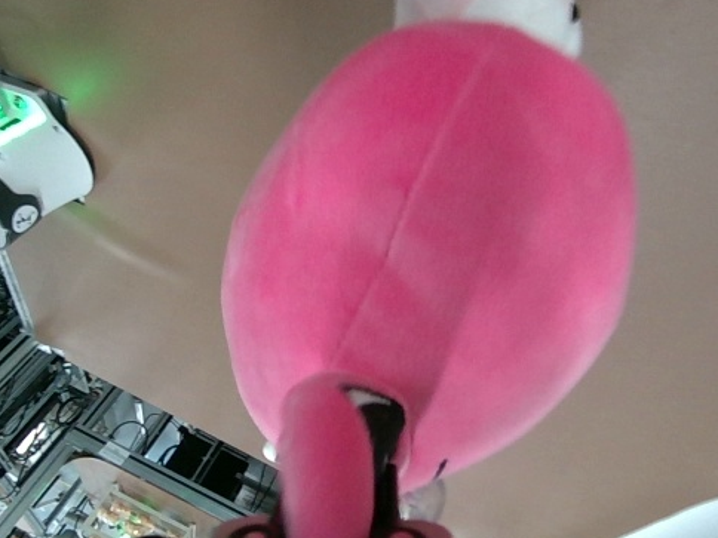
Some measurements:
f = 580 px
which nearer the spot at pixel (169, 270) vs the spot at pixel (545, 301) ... spot at pixel (545, 301)
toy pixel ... (448, 239)
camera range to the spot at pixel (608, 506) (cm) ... 84.2
